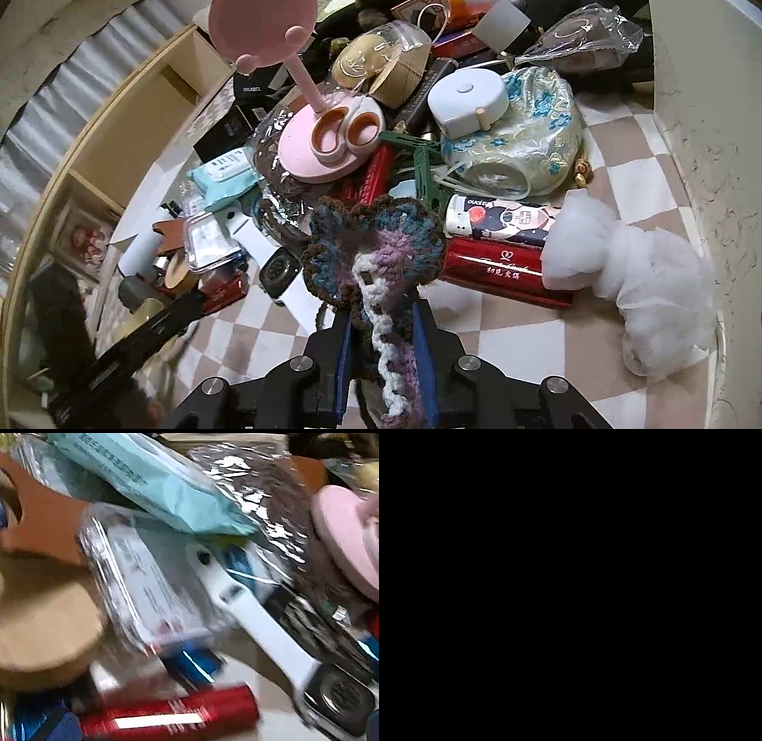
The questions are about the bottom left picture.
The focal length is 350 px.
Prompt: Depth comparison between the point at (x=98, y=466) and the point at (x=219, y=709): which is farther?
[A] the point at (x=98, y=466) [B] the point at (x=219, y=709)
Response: A

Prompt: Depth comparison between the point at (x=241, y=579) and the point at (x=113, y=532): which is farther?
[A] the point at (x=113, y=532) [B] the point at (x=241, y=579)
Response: B

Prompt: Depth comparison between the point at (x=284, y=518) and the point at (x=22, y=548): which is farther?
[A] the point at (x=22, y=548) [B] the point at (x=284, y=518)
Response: B

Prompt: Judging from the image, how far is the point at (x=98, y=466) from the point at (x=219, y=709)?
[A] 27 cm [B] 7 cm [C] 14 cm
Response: C

